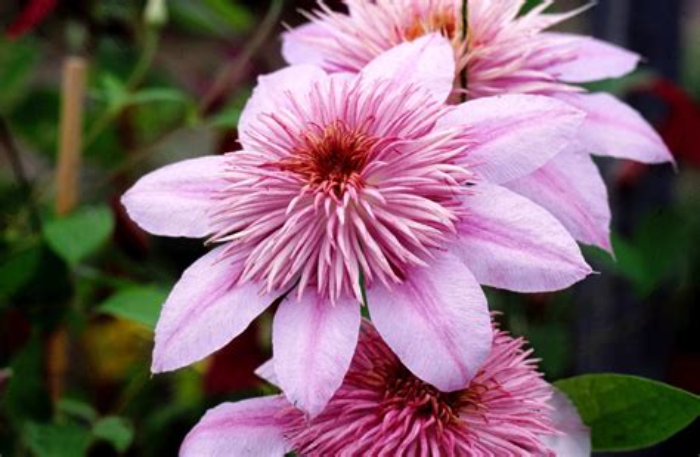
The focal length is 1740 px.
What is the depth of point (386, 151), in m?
0.479
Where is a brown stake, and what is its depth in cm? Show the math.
Position in the image: (67, 195)
Opposite edges: (55, 400), (76, 56)
Apparent span = sqrt((76 - 55)**2 + (400 - 56)**2) = 345 px
Physical span ~ 14.5 cm
Distance = focal length * physical span / apparent span = 1740 * 14.5 / 345 = 73.1 cm
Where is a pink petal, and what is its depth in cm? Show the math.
Position in the image: (514, 132)
Opposite edges: (439, 127), (578, 127)
Apparent span = 578 - 439 = 139 px
Physical span ~ 3.8 cm
Distance = focal length * physical span / apparent span = 1740 * 3.8 / 139 = 47.6 cm
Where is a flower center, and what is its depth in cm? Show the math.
Position in the image: (331, 157)
Opposite edges: (282, 169), (375, 142)
Apparent span = sqrt((375 - 282)**2 + (169 - 142)**2) = 97 px
Physical span ~ 2.7 cm
Distance = focal length * physical span / apparent span = 1740 * 2.7 / 97 = 48.4 cm
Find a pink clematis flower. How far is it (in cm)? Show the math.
Position in the image: (362, 222)
Opposite edges: (176, 284), (579, 124)
Apparent span = sqrt((579 - 176)**2 + (284 - 124)**2) = 434 px
Physical span ~ 11.8 cm
Distance = focal length * physical span / apparent span = 1740 * 11.8 / 434 = 47.3 cm
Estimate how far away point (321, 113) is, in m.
0.490
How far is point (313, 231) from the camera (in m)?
0.477
